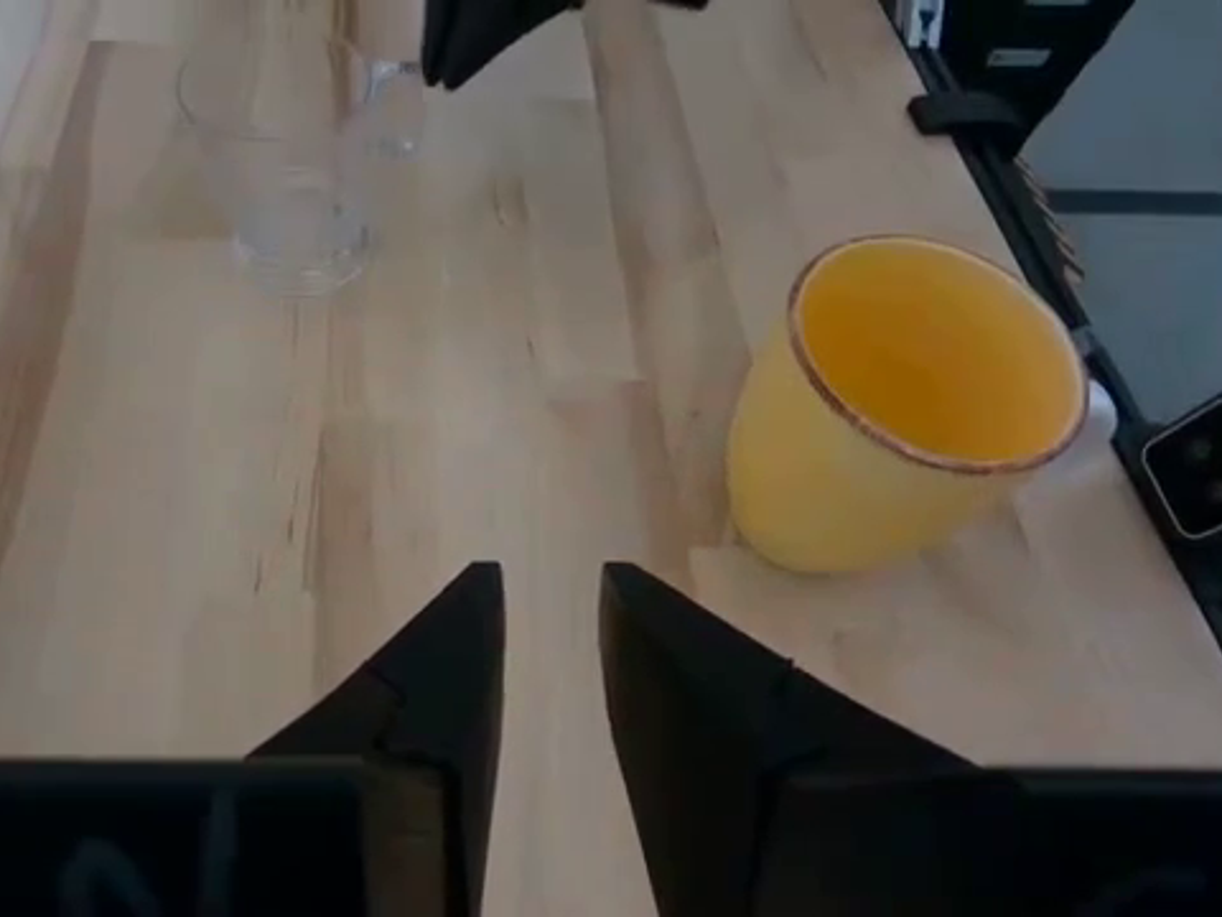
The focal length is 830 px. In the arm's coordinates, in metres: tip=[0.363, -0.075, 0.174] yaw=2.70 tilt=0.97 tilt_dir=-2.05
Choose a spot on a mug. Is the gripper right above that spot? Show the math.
Mug: pixel (922, 393)
Going straight down, the gripper lands at: (494, 866)
Gap right in the image ≈ 0.148 m
Gap up in the image ≈ 0.139 m
Image right, in the arm's axes = (cos(yaw), sin(yaw)) = (cos(2.70), sin(2.70)) = (-0.904, 0.427)
Image up, in the arm's axes = (-sin(yaw), cos(yaw)) = (-0.427, -0.904)
Move = gap right · image right + gap up · image up = 0.148 · (-0.904, 0.427) + 0.139 · (-0.427, -0.904) = (-0.193, -0.062) m
Goal = tip + move = (0.363, -0.075) + (-0.193, -0.062) = (0.170, -0.137) m
Length of the move = √((-0.193)² + (-0.062)²) = 0.203 m
Lined up (within 0.02 m)? 0.203 ≥ 0.02, so no
